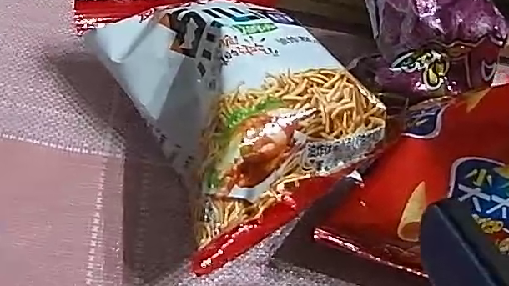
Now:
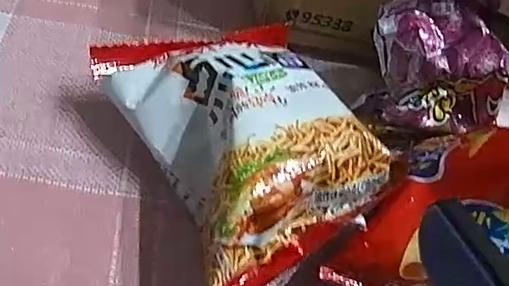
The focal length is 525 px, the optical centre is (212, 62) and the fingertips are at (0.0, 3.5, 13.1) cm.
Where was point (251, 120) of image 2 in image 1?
[241, 68]
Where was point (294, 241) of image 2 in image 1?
[287, 197]
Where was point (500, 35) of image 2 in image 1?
out of view
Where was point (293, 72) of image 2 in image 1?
[283, 26]
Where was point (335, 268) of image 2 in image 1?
[331, 230]
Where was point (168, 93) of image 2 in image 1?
[155, 46]
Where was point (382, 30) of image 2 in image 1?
out of view
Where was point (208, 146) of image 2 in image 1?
[196, 100]
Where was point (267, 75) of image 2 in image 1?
[257, 27]
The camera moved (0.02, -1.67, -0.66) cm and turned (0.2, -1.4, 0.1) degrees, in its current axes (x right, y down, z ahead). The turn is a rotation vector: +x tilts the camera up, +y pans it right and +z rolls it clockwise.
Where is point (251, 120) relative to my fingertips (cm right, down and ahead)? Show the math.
In image 1: (241, 68)
Lens distortion: small
Corrected for the turn = (241, 68) rotated by (-0.2, 1.4, -0.1) degrees = (254, 70)
Shift in y = 70 - 120 = -50 px
Pixels from centre = 70 - 62 = 8 px
Depth = (focal length × move down - pixels from centre × move ahead) / shift = (525 × (-1.67) - 8 × (-0.66)) / (-50) = (-876.75 - (-5.28)) / (-50) = -871.47 / (-50) = 17.4 cm
Right of the camera = (x - centre x) × depth / focal length = (251 - 212) × 17.4 / 525 = 1.3 cm
Down from the camera = (y - centre y) × depth / focal length = (120 - 62) × 17.4 / 525 = 1.9 cm
From the fingertips = (right, down, depth) - fingertips = (1.3, 1.9, 17.4) - (0.0, 3.5, 13.1) = (1.3, -1.6, 4.3) cm
Between the fingers? no
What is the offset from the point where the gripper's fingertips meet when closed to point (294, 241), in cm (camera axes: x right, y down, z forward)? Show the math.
In image 1: (287, 197)
Lens distortion: too large to triangulate
Depth by eye ≈ 16.5 cm
Right of the camera ≈ 2.7 cm
Down from the camera ≈ 5.9 cm
From the fingertips = (right, down, depth) - fingertips = (2.7, 5.9, 16.5) - (0.0, 3.5, 13.1) = (2.7, 2.4, 3.4) cm
Between the fingers? no
